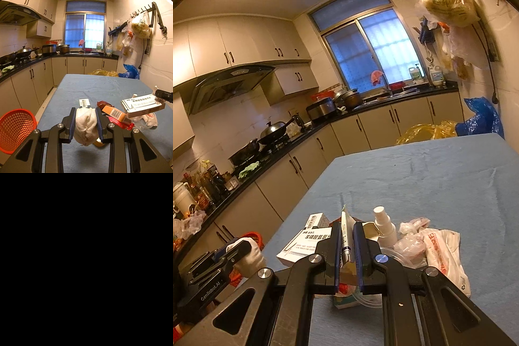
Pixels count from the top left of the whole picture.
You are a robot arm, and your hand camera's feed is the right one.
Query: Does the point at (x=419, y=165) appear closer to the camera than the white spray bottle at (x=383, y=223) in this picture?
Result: no
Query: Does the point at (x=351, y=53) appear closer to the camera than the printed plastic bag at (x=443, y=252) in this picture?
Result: no
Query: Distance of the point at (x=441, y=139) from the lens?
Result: about 50.9 cm
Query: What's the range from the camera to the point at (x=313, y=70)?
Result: about 200.6 cm
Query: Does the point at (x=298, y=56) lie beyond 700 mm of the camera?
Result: yes
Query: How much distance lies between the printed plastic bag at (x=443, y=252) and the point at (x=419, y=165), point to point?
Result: about 30.6 cm
